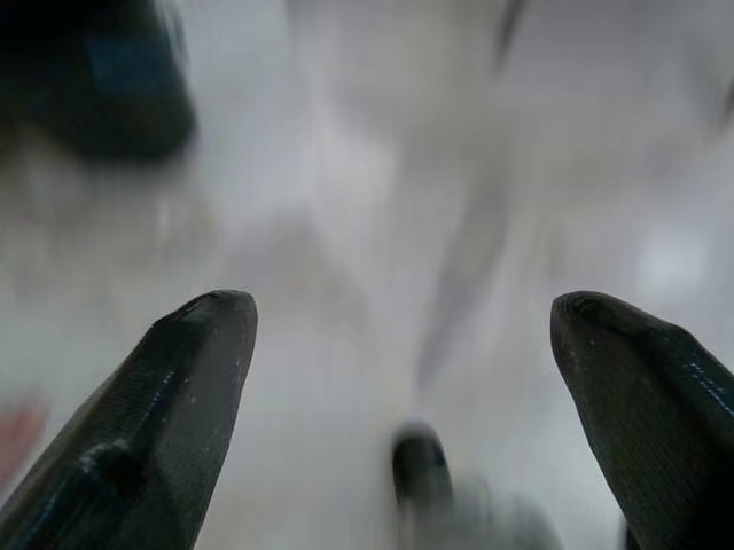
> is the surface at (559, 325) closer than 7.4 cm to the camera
no
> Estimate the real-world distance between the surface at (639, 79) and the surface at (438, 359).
approx. 72.7 cm
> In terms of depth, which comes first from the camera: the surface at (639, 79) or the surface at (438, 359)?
the surface at (438, 359)
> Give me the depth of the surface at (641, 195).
approx. 83.7 cm
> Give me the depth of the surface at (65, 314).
approx. 79.0 cm
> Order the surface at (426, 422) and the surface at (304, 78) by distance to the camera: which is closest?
the surface at (426, 422)
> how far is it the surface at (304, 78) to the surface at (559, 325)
approx. 92.9 cm
